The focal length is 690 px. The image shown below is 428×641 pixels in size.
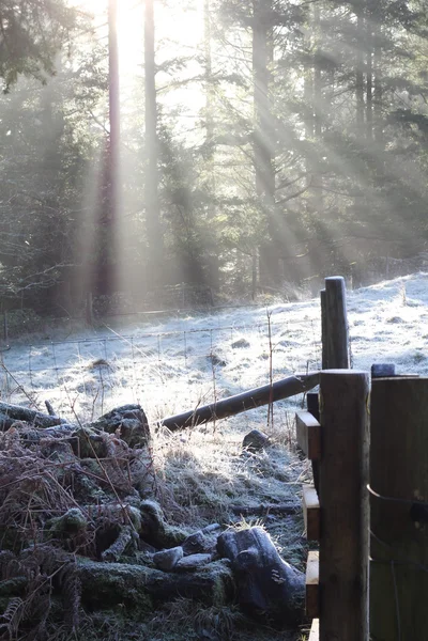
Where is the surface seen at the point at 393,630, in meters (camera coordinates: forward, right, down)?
(2.03, 0.53, 0.91)

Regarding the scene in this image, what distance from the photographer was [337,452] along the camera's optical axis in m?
2.13

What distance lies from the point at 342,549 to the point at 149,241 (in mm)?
20927

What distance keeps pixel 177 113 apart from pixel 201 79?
301 cm

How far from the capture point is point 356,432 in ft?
6.91

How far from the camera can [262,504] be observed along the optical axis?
5.41m

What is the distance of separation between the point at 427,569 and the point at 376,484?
27 cm

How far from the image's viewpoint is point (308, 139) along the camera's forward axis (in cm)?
2461

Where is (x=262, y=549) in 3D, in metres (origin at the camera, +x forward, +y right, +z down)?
(4.23, 0.30, 1.40)

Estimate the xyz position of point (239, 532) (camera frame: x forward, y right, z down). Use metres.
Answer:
(4.40, 0.16, 1.35)

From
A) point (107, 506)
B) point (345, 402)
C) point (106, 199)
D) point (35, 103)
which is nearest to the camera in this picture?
point (345, 402)

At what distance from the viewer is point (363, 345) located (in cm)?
1190

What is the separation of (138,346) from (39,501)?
34.9ft

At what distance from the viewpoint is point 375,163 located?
25844mm

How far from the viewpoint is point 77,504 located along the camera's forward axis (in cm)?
438

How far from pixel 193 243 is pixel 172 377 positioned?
485 inches

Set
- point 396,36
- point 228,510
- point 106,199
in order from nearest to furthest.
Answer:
point 228,510 → point 106,199 → point 396,36

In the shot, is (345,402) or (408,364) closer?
(345,402)

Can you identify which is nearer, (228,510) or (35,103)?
(228,510)

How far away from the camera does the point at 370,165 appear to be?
2572cm

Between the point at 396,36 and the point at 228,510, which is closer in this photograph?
the point at 228,510

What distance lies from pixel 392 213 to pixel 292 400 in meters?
19.4

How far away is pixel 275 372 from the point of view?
10359 millimetres
